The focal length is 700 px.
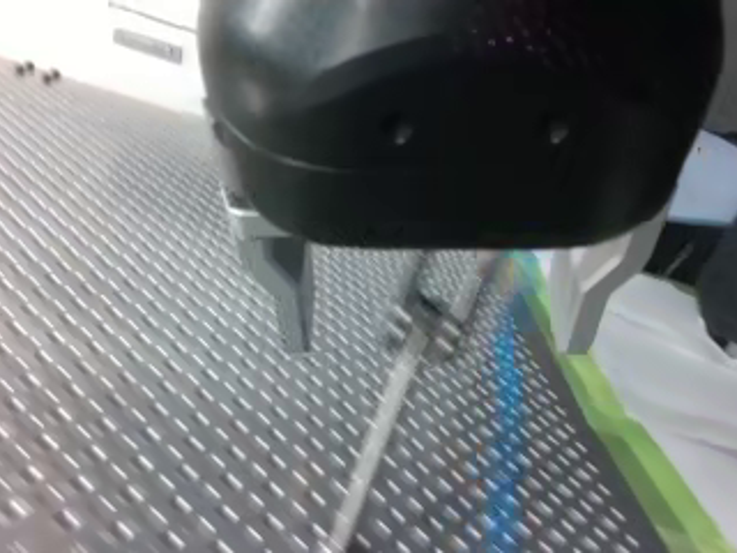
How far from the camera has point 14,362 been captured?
13.57 inches

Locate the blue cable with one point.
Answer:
(510, 381)

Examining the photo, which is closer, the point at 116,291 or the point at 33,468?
the point at 33,468

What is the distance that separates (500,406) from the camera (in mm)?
466

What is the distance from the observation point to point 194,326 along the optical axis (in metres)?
0.430

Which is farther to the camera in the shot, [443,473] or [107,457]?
[443,473]

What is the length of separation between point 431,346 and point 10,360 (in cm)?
21.6

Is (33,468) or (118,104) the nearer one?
(33,468)

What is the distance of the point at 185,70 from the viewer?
4.103ft

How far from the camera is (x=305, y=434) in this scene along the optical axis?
14.54 inches

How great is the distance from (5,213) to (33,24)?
0.827 meters

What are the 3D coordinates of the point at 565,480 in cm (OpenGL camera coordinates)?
(11.7, -12.2, -41.2)

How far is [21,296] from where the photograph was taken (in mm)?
399

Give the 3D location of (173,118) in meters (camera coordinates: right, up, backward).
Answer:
(-0.224, 0.182, -0.821)

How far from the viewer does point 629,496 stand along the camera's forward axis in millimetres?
420

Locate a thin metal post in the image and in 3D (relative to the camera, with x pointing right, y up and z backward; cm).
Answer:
(411,346), at (1.6, -2.6, -25.9)

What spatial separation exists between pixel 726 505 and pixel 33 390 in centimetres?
42.0

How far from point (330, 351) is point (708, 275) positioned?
2.116 feet

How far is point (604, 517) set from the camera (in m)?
0.391
